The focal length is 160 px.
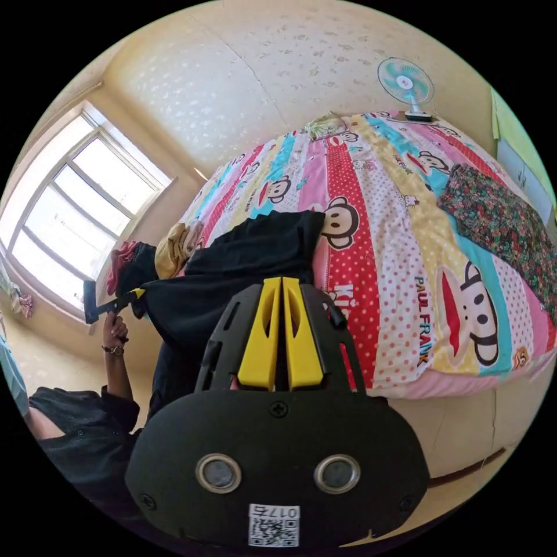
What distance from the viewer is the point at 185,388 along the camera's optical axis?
1.277 feet

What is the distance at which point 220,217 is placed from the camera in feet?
2.404

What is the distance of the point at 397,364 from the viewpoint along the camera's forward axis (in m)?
0.198

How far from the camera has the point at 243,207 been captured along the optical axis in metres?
0.667

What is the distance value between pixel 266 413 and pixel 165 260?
85.3cm

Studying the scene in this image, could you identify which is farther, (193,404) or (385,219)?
(385,219)

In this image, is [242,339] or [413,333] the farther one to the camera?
[413,333]

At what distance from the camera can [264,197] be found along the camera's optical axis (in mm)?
624

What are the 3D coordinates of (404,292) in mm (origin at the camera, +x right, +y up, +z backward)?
(225, -15, -242)

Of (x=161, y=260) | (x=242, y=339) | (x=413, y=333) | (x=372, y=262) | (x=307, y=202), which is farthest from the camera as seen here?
(x=161, y=260)

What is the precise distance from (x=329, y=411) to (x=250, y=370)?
35 millimetres

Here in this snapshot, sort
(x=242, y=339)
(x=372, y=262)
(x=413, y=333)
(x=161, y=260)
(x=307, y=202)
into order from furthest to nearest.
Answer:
(x=161, y=260) > (x=307, y=202) > (x=372, y=262) > (x=413, y=333) > (x=242, y=339)

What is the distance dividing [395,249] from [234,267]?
0.401m

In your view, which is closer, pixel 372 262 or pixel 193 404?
pixel 193 404

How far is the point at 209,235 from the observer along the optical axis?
69.1 cm

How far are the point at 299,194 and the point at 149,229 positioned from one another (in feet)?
5.038

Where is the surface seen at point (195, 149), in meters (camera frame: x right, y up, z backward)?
(-0.899, 1.426, -1.232)

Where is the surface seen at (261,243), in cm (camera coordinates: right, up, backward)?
(-5.1, 11.5, -45.2)

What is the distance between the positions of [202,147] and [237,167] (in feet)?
2.167

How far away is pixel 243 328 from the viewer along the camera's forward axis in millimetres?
78

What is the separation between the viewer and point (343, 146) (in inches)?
22.03

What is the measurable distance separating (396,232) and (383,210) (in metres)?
0.077

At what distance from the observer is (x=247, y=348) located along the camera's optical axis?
0.227ft
